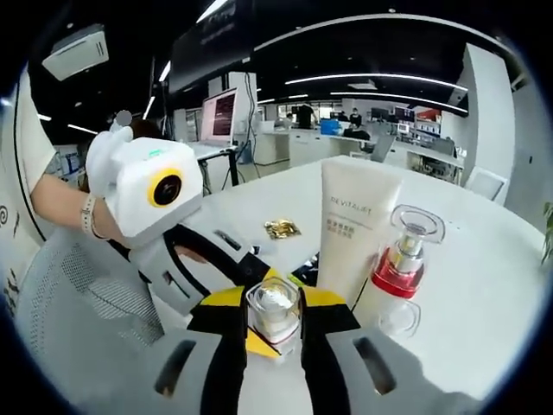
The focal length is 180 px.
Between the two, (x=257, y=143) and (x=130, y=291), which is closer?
(x=130, y=291)

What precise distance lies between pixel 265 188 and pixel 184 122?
4817 mm

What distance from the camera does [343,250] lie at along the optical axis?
0.424 feet

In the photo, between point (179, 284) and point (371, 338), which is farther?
point (179, 284)

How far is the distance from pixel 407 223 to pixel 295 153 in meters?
3.091

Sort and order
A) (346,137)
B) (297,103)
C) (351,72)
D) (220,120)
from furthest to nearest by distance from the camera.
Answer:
(297,103), (351,72), (346,137), (220,120)

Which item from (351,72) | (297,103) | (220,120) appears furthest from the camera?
(297,103)

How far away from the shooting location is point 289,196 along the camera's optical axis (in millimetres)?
540

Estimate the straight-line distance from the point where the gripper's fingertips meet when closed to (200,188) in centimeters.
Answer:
10.0

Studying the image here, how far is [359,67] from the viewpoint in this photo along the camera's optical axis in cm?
320.9

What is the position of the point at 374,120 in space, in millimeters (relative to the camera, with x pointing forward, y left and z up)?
(4127, -2816, 2444)

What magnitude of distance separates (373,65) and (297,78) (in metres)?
2.218

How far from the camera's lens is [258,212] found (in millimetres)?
463

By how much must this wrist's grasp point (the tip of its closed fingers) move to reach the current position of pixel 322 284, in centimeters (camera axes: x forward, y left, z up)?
(3.1, -3.5, -1.7)

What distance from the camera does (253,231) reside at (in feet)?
1.274

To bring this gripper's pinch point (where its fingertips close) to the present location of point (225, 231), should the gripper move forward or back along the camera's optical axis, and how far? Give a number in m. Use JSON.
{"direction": "forward", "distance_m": 0.027}

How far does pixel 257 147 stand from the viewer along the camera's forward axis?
12.093ft

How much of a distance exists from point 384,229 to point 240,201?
458 mm

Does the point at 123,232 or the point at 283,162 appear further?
the point at 283,162

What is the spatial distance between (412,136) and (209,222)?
5.199m

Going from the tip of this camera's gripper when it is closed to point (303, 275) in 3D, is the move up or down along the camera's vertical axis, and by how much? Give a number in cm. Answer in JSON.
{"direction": "down", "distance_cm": 4.8}

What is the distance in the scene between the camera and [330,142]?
8.052ft

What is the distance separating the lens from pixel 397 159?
5.928ft

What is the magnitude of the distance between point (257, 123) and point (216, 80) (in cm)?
185.0

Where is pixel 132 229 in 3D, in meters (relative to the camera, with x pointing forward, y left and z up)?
(0.092, 0.091, -0.014)

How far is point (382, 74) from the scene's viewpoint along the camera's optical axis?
10.238 ft

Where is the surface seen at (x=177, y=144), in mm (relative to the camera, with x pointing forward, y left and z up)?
(101, 62, 41)
